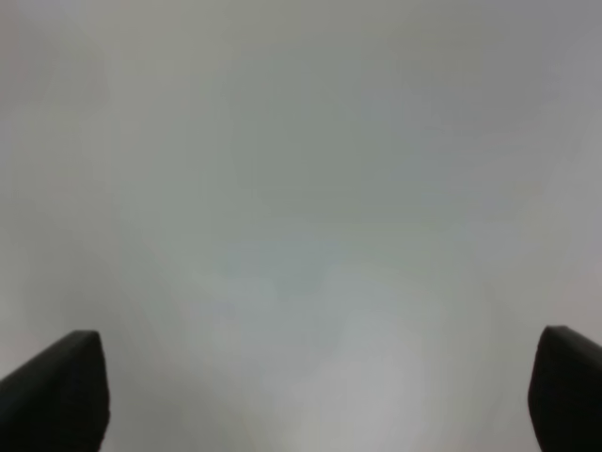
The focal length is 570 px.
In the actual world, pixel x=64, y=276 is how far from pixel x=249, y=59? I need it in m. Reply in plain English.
Roughly 0.140 meters in a straight line.
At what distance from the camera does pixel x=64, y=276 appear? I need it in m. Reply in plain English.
0.285 meters or so.
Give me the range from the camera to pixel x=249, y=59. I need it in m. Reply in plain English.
I'd estimate 0.253 meters.
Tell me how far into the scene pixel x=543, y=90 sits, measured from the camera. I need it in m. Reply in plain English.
The camera is 0.264 meters from pixel x=543, y=90.
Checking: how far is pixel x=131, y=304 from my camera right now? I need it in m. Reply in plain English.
Approximately 0.291 meters.
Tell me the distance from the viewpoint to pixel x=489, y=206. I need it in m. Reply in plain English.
Depth: 0.283 meters.
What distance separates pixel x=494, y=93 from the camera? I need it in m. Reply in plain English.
It's 0.264 meters away.
